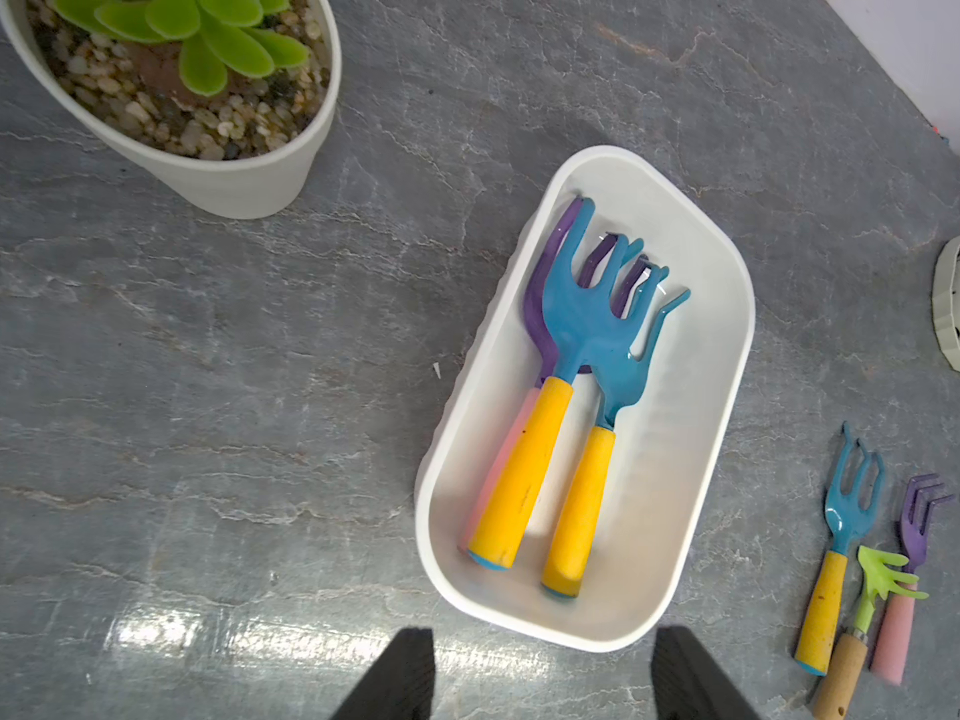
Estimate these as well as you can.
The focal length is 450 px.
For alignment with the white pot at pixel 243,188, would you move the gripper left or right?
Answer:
Left.
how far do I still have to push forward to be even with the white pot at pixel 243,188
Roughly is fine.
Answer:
Approx. 13 centimeters.
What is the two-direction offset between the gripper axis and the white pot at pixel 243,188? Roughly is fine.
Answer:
Left by 11 centimeters; up by 8 centimeters.
